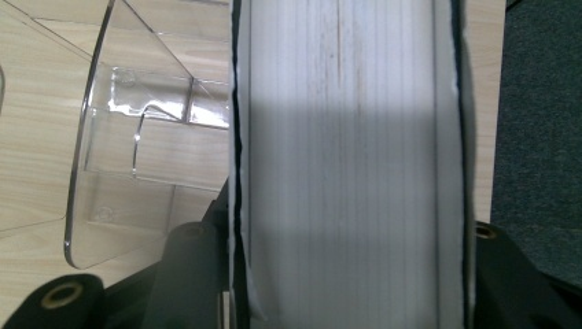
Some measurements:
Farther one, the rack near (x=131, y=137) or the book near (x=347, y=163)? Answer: the rack
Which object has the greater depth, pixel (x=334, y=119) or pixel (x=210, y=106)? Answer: pixel (x=210, y=106)
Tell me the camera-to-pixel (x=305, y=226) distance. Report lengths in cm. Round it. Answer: 6 cm
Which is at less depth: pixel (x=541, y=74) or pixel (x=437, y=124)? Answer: pixel (x=437, y=124)
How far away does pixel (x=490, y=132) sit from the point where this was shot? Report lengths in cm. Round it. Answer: 26 cm
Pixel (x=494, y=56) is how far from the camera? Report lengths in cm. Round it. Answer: 27 cm
